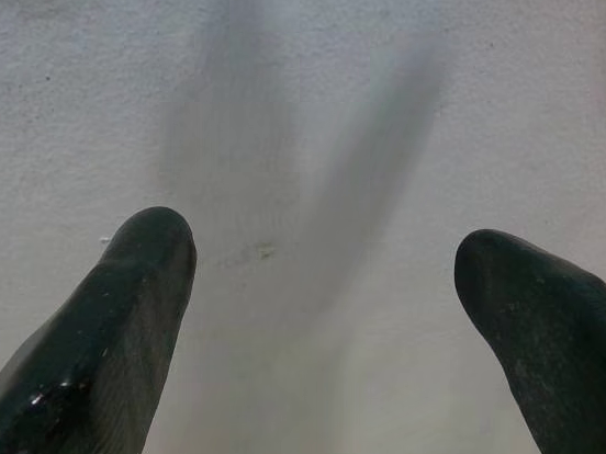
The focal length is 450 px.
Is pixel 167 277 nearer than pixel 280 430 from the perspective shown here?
Yes

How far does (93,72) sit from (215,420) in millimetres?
279

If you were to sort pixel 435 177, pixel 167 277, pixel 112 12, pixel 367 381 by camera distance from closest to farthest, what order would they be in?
1. pixel 167 277
2. pixel 112 12
3. pixel 435 177
4. pixel 367 381

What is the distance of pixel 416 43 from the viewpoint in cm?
23.0

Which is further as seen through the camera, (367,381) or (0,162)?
(367,381)

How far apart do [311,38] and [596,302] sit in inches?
7.19

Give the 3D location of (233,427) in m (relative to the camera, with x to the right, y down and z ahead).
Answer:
(-0.058, 0.167, 0.372)

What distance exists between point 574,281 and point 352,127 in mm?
187

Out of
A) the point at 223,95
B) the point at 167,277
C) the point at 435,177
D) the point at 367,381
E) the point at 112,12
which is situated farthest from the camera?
the point at 367,381

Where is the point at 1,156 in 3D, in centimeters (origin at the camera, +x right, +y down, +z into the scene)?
(-13.7, -3.2, 20.1)

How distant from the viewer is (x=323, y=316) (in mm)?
330

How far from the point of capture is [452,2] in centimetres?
22.3

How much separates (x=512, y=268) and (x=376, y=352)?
0.998ft

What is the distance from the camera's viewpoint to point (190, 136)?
223 mm

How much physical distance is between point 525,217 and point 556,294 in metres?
0.286

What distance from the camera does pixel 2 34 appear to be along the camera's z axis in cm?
17.6

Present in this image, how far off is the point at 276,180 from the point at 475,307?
17.0 centimetres

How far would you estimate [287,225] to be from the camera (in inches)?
10.78

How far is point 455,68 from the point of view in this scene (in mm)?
244

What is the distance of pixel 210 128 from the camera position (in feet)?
0.736

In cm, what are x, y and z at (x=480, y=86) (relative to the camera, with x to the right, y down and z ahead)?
(10.2, -8.1, 25.5)

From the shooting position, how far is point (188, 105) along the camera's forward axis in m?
0.214

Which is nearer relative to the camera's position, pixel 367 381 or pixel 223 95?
pixel 223 95
